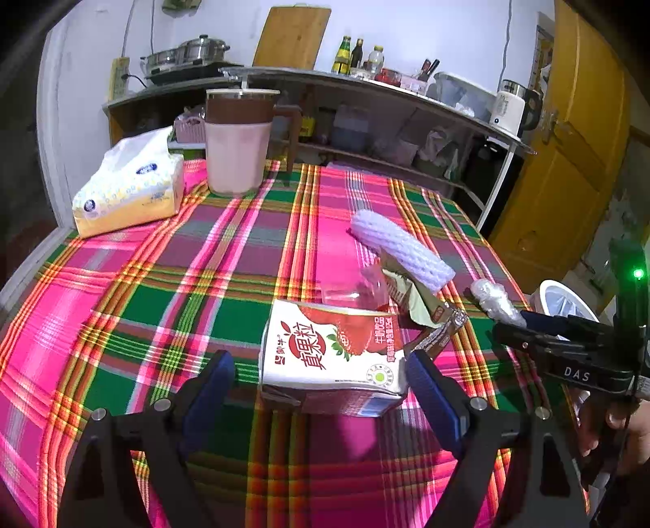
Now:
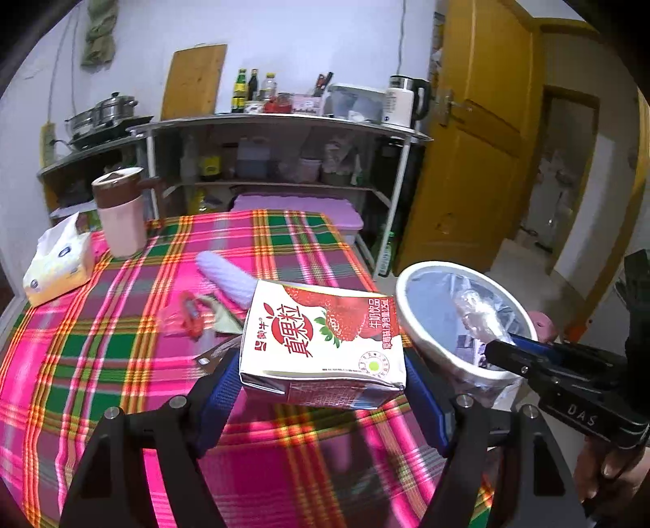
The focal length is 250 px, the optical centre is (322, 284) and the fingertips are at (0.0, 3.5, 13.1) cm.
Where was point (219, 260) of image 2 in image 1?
[393, 227]
